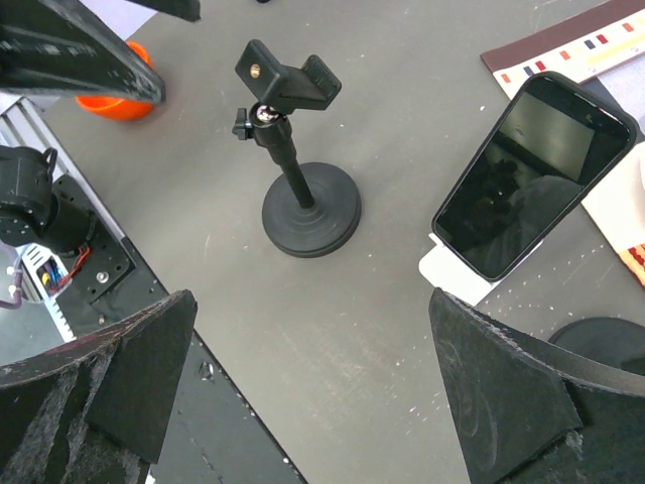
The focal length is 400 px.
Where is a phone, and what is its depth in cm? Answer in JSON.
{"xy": [556, 140], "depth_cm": 25.0}
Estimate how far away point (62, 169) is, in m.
0.561
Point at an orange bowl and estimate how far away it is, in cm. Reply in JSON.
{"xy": [113, 108], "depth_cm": 50.6}
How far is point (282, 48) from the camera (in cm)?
54.2
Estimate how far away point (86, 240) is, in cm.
48.7
